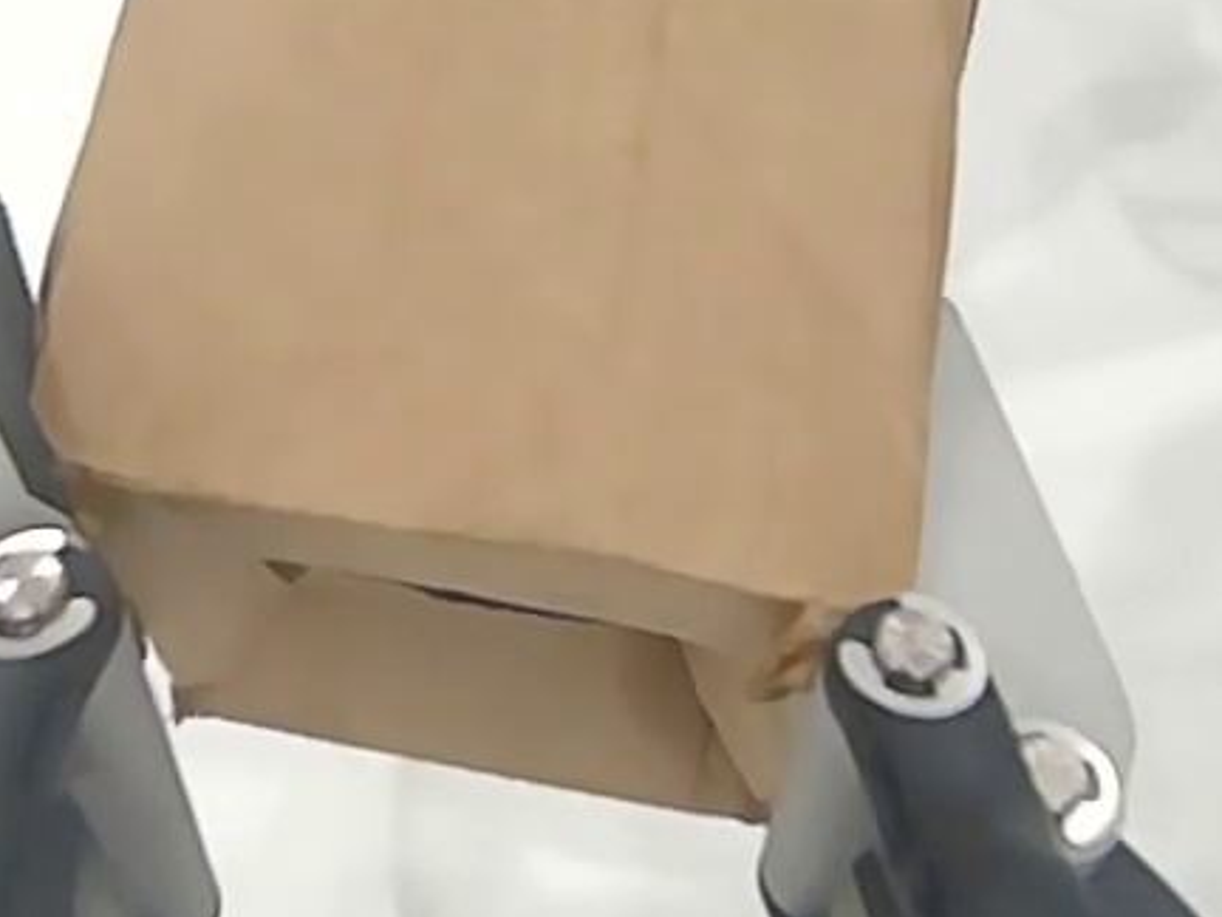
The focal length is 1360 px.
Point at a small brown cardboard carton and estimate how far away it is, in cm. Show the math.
Location: (504, 239)
Endpoints: (74, 177), (938, 309)
Span in the image = sqrt((938 - 74)^2 + (309 - 177)^2) = 874 px
Physical span ≈ 7.1 cm
Depth = focal length * physical span / span in the image = 1360 * 7.1 / 874 = 11.0 cm
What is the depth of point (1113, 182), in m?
0.363
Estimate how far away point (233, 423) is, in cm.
10.1
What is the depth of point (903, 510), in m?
0.100
